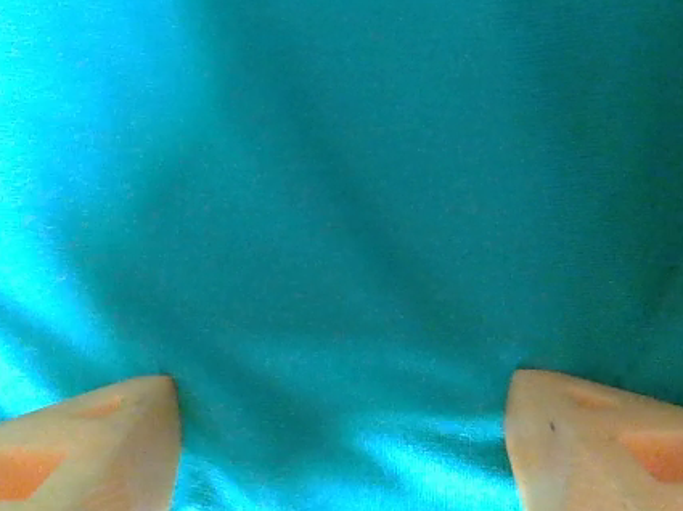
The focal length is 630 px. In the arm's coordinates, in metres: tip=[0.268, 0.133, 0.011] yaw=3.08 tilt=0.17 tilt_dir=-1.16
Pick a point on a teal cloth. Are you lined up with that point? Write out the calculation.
Teal cloth: at (335, 103)
Spot straight below the gripper: (345, 402)
Error right in the image ≈ -0.002 m
Error up in the image ≈ 0.045 m
Image right, in the arm's axes = (cos(yaw), sin(yaw)) = (cos(3.08), sin(3.08)) = (-0.998, 0.062)
Image up, in the arm's axes = (-sin(yaw), cos(yaw)) = (-0.062, -0.998)
Move = error right × image right + error up × image up = -0.002 × (-0.998, 0.062) + 0.045 × (-0.062, -0.998) = (-0.001, -0.045) m
New position = tip + move = (0.268, 0.133) + (-0.001, -0.045) = (0.267, 0.088) m
Length of the move = √((-0.001)² + (-0.045)²) = 0.045 m
Lined up (within 0.02 m)? 0.045 ≥ 0.02, so no
